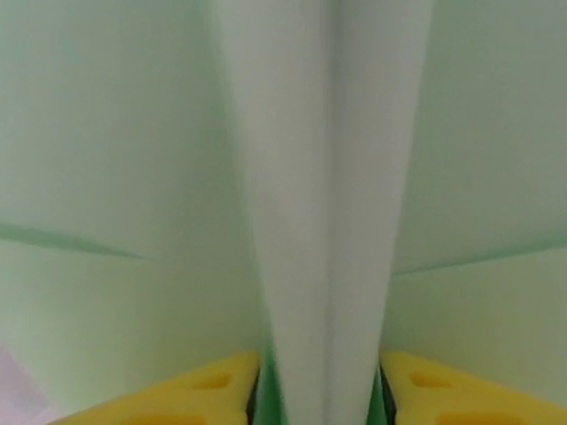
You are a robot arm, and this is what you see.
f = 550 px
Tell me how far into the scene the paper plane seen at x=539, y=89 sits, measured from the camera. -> 78 mm.
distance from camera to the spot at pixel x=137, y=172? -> 86 mm.
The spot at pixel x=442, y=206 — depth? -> 84 mm.
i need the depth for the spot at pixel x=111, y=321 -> 94 mm.
